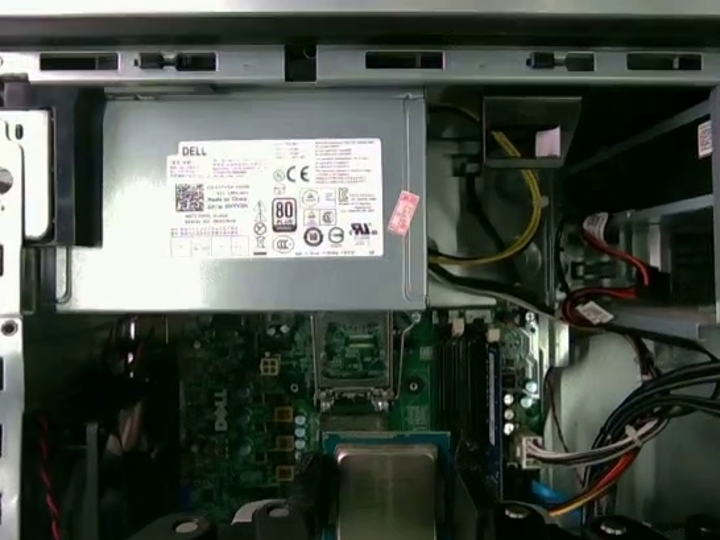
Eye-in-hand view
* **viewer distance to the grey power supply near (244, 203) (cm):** 19
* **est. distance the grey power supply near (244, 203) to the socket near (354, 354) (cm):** 17
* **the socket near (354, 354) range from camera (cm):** 33
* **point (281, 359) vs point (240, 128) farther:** point (281, 359)
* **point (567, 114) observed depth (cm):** 19
